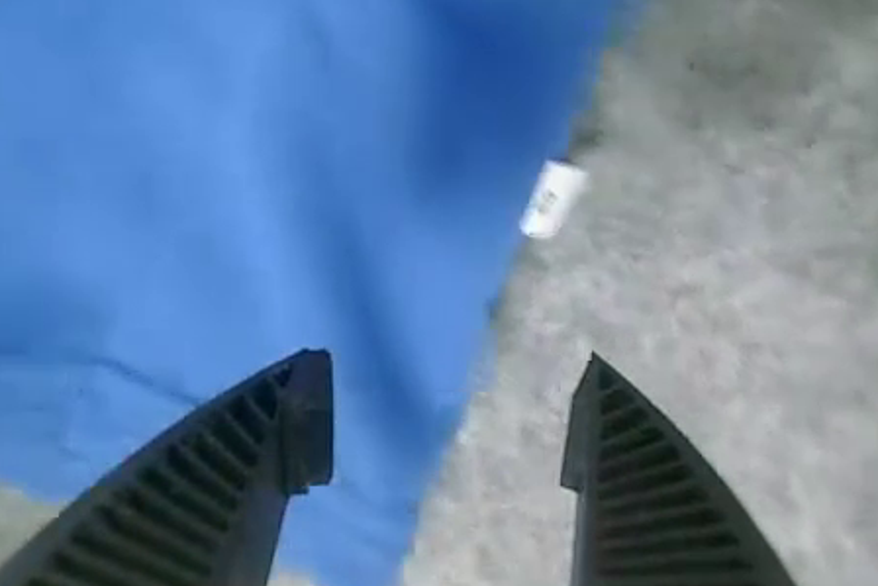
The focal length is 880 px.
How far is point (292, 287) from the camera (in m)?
0.19
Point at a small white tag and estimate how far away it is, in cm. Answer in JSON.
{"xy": [547, 196], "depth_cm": 17.5}
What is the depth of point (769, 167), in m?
0.17
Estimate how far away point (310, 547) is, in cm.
20.0
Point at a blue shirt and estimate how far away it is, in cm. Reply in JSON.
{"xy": [179, 59], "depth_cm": 17.7}
